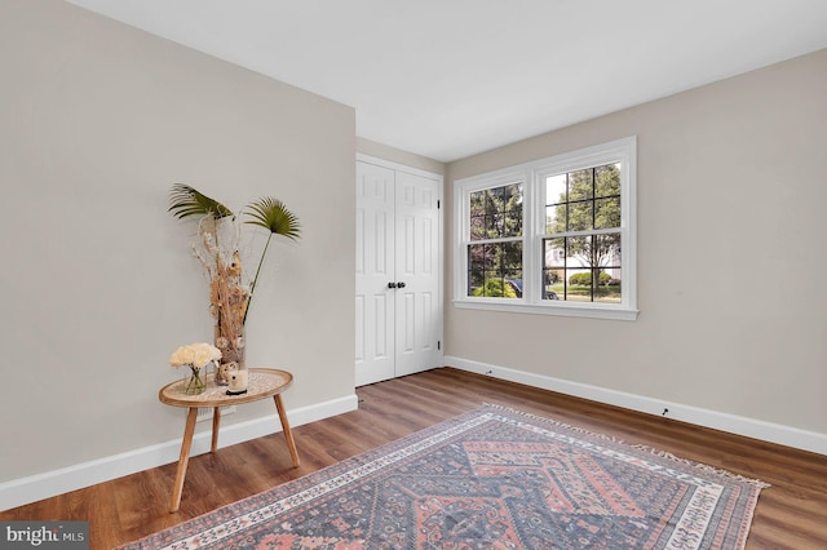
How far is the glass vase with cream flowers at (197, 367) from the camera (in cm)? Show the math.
Endpoints: (169, 359), (221, 359)
True size ≈ 26.5 cm
Size in pixels = 221 - 169 = 52 px
Focal length ≈ 390 px
Depth = focal length * true size / size in pixels = 390 * 26.5 / 52 = 198.8 cm
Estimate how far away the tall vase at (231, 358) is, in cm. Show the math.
Endpoints: (218, 323), (218, 384)
True size ≈ 35.1 cm
Size in pixels = 384 - 323 = 61 px
Depth = focal length * true size / size in pixels = 390 * 35.1 / 61 = 224.4 cm
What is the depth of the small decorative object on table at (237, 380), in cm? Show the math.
Endpoints: (237, 369), (237, 395)
True size ≈ 13.6 cm
Size in pixels = 395 - 369 = 26 px
Depth = focal length * true size / size in pixels = 390 * 13.6 / 26 = 204.0 cm
